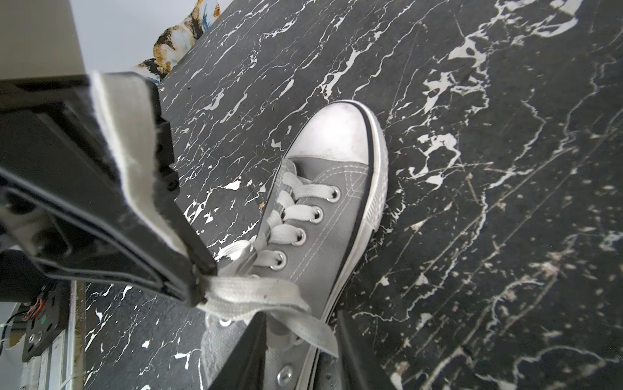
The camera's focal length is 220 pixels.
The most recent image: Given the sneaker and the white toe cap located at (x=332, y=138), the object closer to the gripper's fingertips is the sneaker.
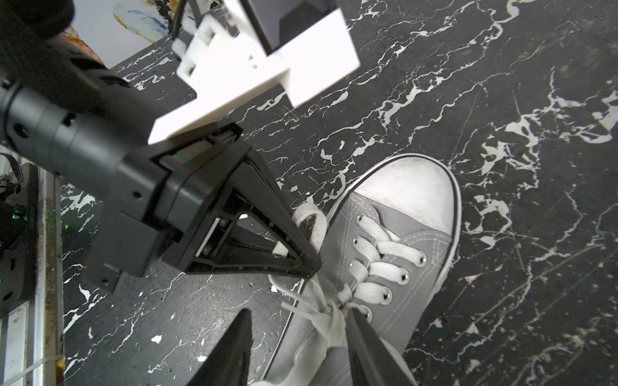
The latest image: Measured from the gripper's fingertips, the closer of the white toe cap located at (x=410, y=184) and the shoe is the shoe.
